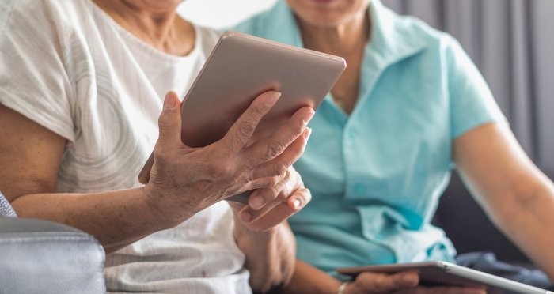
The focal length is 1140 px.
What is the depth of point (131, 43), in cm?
119.4
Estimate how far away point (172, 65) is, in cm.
123.2
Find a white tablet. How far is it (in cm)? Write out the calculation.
Pixel: (248, 81)
Opposite edges: (138, 176), (341, 58)
Span in the image = √((341 − 138)² + (176 − 58)²) = 235 px
True span ≈ 20.5 cm
Depth = focal length × true span ÷ span in the image = 1140 × 20.5 ÷ 235 = 99.4 cm
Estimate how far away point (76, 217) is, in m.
1.064
